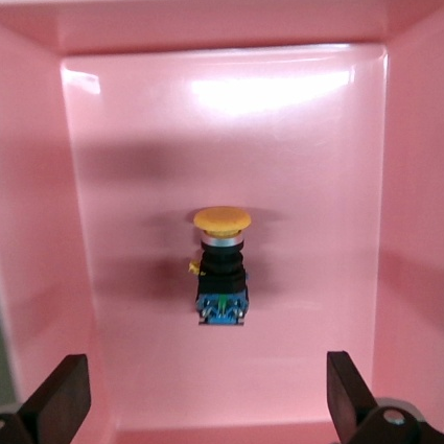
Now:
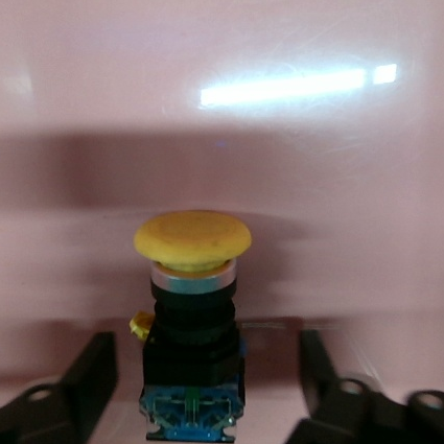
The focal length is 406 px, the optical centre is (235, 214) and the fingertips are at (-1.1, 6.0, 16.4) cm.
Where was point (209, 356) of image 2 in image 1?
[231, 278]
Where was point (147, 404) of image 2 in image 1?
[200, 305]
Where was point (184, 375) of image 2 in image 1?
[218, 288]
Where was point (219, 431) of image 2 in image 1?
[236, 319]
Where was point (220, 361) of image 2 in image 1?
[237, 281]
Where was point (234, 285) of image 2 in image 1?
[243, 243]
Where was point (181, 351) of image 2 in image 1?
[217, 274]
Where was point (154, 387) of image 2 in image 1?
[203, 295]
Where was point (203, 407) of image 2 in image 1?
[227, 306]
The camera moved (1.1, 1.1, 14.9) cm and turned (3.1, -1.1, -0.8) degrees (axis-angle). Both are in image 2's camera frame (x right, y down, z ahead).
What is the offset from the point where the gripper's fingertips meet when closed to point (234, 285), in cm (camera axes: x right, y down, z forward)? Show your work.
Same point in image 1: (243, 243)
Lens distortion: small
Corrected for the turn = (243, 243) rotated by (-3.1, 1.1, 0.8) degrees = (250, 265)
Disparity in y = 265 - 285 = -20 px
Pixels from centre = 265 - 214 = 51 px
Depth = (focal length * move down - pixels from centre * move ahead) / disparity = (406 * 1.1 - 51 * 14.9) / (-20) = (446.6 - 759.9) / (-20) = -313.3 / (-20) = 15.7 cm
Right of the camera = (x - centre x) * depth / focal length = (234 - 235) * 15.7 / 406 = 0.0 cm
Down from the camera = (y - centre y) * depth / focal length = (285 - 214) * 15.7 / 406 = 2.7 cm
From the fingertips = (right, down, depth) - fingertips = (0.0, 2.7, 15.7) - (-1.1, 6.0, 16.4) = (1.1, -3.3, -0.7) cm
Would closing now pinch that exact spot? no
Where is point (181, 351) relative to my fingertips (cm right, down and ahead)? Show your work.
Same point in image 1: (217, 274)
Lens distortion: small
Corrected for the turn = (217, 274) rotated by (-3.1, 1.1, 0.8) degrees = (224, 296)
Disparity in y = 296 - 351 = -55 px
Pixels from centre = 296 - 214 = 82 px
Depth = (focal length * move down - pixels from centre * move ahead) / disparity = (406 * 1.1 - 82 * 14.9) / (-55) = (446.6 - 1221.8) / (-55) = -775.2 / (-55) = 14.1 cm
Right of the camera = (x - centre x) * depth / focal length = (181 - 235) * 14.1 / 406 = -1.9 cm
Down from the camera = (y - centre y) * depth / focal length = (351 - 214) * 14.1 / 406 = 4.8 cm
From the fingertips = (right, down, depth) - fingertips = (-1.9, 4.8, 14.1) - (-1.1, 6.0, 16.4) = (-0.8, -1.2, -2.3) cm
Would closing now pinch that exact spot? maybe
